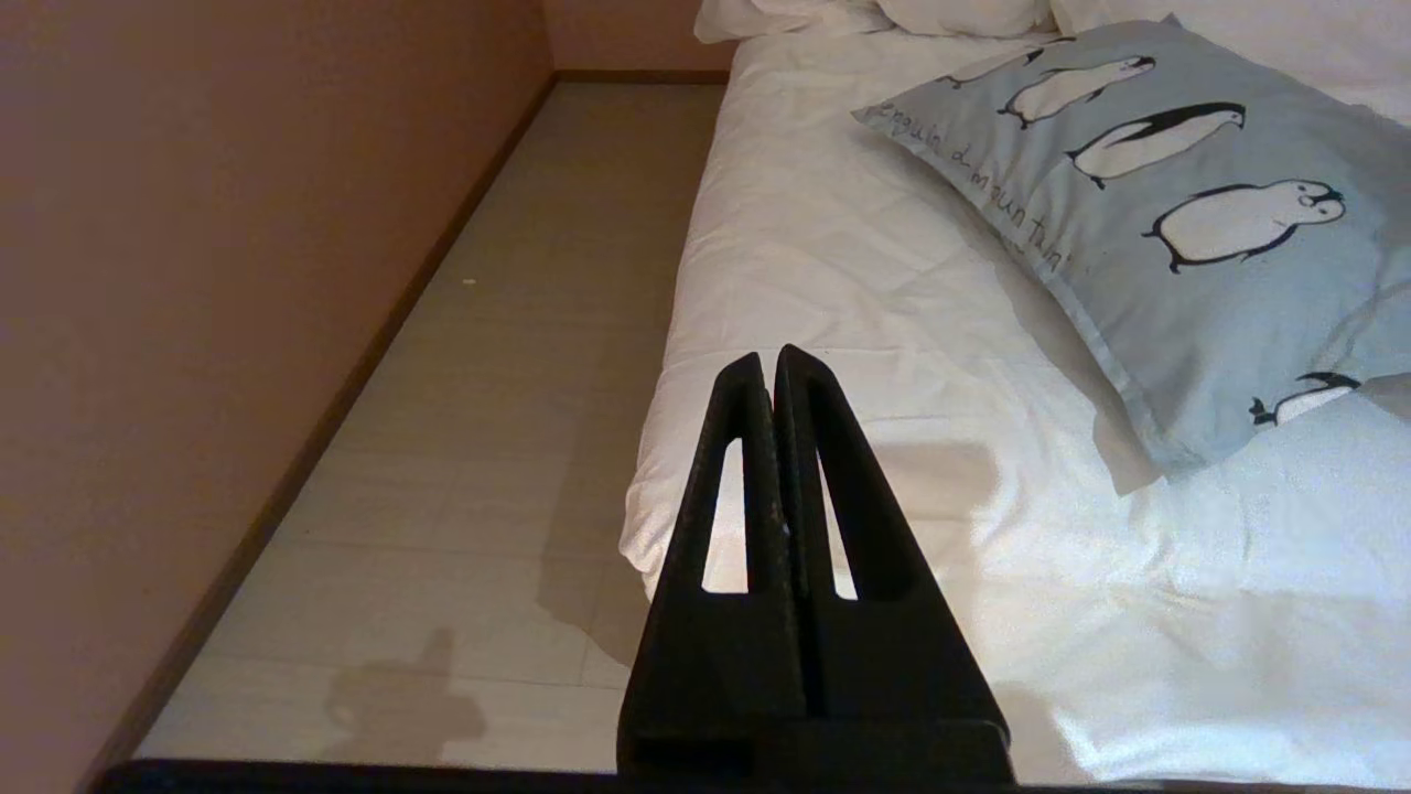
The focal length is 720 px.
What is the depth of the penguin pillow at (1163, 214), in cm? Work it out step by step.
True size: about 25.5 cm
Endpoints: (1060, 304), (1310, 88)
Size in the image = sqrt((1310 - 1060)^2 + (304 - 88)^2) = 330 px
Depth = focal length * true size / size in the image = 720 * 25.5 / 330 = 55.6 cm
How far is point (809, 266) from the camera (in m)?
0.669
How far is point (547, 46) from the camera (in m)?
2.281
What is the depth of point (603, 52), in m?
2.366
